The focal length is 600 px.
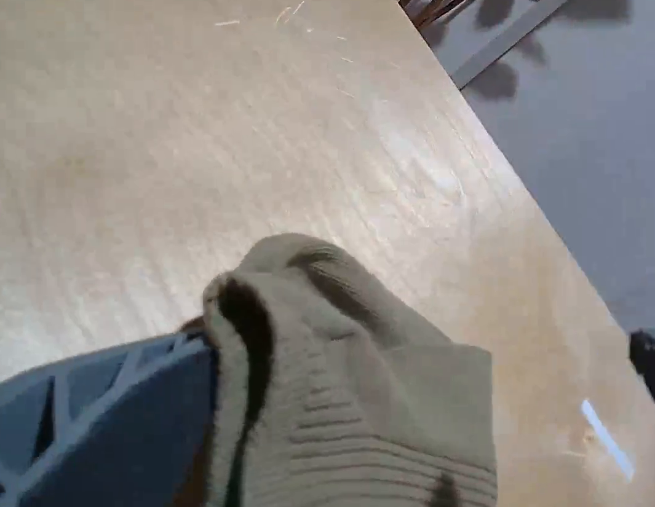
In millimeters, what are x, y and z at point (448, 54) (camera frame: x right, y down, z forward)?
(319, -542, 1579)

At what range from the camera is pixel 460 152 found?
336mm

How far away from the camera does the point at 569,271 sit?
1.150 feet

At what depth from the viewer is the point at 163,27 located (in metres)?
0.22

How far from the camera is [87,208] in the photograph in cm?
16.7

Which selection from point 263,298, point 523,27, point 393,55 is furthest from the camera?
point 523,27

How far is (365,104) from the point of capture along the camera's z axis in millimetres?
292

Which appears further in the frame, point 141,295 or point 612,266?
point 612,266

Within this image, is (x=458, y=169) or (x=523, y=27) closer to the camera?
(x=458, y=169)

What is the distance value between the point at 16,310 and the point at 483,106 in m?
1.73

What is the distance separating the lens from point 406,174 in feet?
0.93

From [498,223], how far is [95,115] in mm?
213

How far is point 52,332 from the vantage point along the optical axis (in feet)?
0.48

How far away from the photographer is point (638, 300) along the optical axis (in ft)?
4.97

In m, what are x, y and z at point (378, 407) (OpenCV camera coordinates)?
(0.012, 0.038, 0.148)

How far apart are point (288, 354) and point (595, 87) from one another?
1.64 m

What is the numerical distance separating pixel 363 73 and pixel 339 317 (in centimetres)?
18.6

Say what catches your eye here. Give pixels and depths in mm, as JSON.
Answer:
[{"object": "folded sock", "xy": [351, 442], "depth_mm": 142}]
